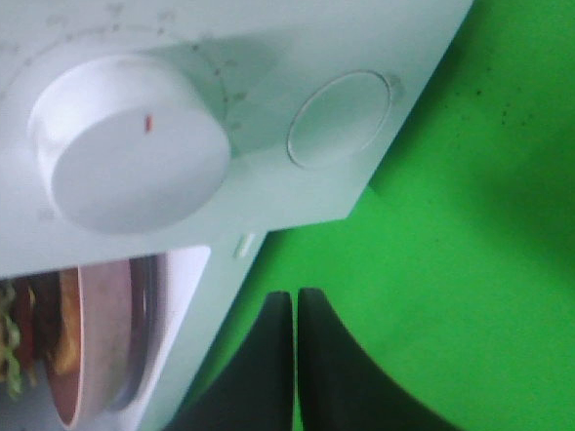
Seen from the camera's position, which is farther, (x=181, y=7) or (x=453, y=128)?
(x=453, y=128)

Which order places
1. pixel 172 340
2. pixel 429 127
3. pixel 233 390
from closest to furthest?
1. pixel 233 390
2. pixel 429 127
3. pixel 172 340

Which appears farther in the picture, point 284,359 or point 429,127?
point 429,127

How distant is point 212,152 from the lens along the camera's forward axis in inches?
3.81

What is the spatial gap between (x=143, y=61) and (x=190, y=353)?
217mm

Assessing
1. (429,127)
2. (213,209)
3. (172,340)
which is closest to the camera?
(213,209)

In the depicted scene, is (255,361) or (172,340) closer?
(255,361)

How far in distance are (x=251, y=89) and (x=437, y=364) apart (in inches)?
4.78

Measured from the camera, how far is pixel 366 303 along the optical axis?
202 millimetres

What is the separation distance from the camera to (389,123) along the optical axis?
14.4 cm

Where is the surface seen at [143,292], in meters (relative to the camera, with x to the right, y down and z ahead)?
(-0.077, 0.041, 0.260)

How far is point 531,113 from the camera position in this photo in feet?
0.454

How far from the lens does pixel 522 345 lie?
149 mm

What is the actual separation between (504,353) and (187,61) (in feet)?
0.419

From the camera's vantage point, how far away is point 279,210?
150mm

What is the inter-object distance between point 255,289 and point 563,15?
0.639 ft

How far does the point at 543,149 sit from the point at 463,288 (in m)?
0.052

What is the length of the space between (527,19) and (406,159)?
59 millimetres

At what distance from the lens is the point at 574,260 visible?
0.443 ft

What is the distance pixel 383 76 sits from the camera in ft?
0.418

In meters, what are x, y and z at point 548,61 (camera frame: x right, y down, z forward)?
(0.070, -0.041, 0.131)

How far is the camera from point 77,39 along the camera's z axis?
84mm

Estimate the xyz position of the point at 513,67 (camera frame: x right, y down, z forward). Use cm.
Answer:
(6.4, -4.2, 13.9)
